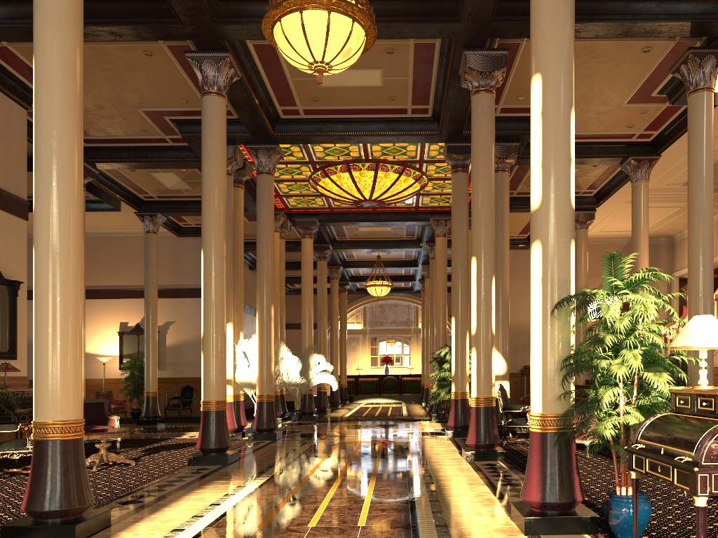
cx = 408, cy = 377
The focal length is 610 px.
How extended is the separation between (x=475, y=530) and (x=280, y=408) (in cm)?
1297

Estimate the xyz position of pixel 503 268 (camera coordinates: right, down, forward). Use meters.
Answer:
(1.92, -2.19, 12.26)

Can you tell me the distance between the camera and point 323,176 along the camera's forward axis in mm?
14363

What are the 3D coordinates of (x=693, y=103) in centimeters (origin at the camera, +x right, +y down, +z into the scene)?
(414, -403, 895)

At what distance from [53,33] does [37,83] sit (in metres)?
0.40

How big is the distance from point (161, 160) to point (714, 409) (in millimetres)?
12892

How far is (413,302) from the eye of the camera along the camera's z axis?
34.0 meters

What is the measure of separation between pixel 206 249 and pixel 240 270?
4.39 metres

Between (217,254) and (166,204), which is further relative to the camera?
(166,204)

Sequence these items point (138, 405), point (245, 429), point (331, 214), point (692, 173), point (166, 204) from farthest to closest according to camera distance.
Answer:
point (138, 405) > point (331, 214) > point (166, 204) > point (245, 429) > point (692, 173)

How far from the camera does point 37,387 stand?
472 centimetres

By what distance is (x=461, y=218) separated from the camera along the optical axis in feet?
40.2

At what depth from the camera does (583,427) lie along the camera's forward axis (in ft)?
14.0

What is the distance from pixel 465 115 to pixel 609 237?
44.1ft

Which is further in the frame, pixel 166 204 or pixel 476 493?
pixel 166 204

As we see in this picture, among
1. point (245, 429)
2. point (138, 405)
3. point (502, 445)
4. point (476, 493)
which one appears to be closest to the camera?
point (476, 493)

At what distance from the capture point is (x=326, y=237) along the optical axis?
66.5ft

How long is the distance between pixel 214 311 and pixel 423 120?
5.78 m

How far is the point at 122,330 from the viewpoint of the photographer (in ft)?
67.3

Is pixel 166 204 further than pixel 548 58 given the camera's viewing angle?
Yes

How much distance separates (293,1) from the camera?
19.1ft

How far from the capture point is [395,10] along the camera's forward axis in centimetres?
799

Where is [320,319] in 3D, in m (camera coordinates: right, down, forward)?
(-3.06, -2.01, 21.25)
